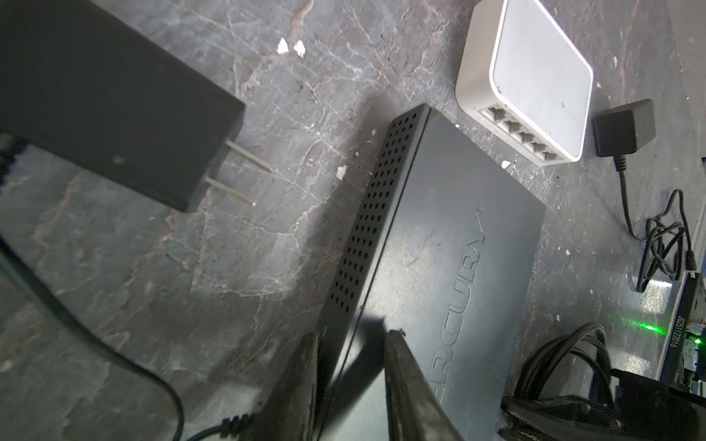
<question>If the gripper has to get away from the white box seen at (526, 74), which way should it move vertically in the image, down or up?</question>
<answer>Down.</answer>
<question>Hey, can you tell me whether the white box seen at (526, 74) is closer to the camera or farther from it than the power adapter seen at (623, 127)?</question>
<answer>Closer.</answer>
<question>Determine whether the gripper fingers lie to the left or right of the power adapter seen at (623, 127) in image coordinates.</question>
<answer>Left.</answer>
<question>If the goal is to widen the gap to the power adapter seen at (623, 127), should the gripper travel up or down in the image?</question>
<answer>Down.</answer>
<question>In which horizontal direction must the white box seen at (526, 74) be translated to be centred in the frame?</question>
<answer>Left.</answer>
